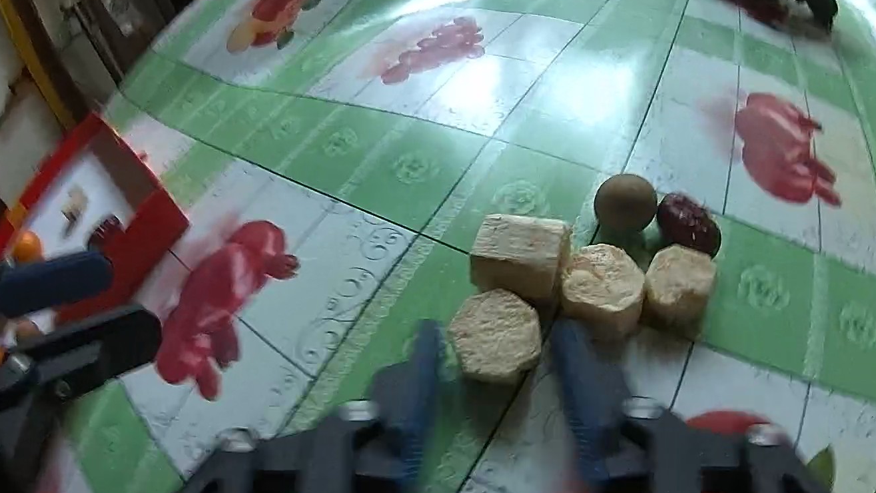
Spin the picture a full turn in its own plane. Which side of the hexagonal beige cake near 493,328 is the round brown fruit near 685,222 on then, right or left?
Right.

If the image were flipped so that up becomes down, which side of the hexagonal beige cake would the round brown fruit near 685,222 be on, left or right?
Right.

